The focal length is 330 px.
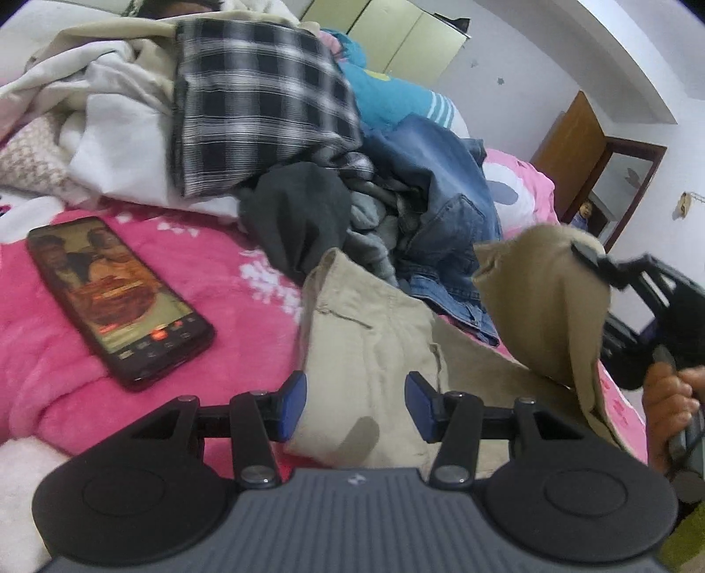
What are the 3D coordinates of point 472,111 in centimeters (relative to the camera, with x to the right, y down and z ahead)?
(97.0, -155.6, 225.2)

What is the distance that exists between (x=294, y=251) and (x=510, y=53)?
2939mm

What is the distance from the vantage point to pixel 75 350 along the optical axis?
126mm

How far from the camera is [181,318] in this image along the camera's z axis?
0.186 meters

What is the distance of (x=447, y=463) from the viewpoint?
0.216 feet

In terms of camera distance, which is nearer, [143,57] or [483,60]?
[143,57]

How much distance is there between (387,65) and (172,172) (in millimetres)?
2170

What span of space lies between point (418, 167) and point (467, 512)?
1.321ft

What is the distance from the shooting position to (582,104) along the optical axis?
1814mm

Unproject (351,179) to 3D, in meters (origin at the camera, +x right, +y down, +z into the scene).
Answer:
(-0.004, -0.160, 0.412)

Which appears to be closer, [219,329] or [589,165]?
[219,329]

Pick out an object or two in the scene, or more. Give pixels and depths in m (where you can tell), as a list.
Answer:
- black smartphone [118, 300]: 0.164 m
- pink fleece bedspread [246, 282]: 0.251 m
- black-and-white checked cloth [259, 105]: 0.284 m
- beige cotton garment [378, 348]

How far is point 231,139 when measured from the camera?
27.3 centimetres

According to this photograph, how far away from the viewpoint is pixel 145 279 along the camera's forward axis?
0.191 metres

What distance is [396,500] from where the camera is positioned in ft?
0.179

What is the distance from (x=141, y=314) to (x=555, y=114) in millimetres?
3186

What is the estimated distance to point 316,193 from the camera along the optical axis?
31.6cm

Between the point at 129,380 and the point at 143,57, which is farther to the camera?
the point at 143,57
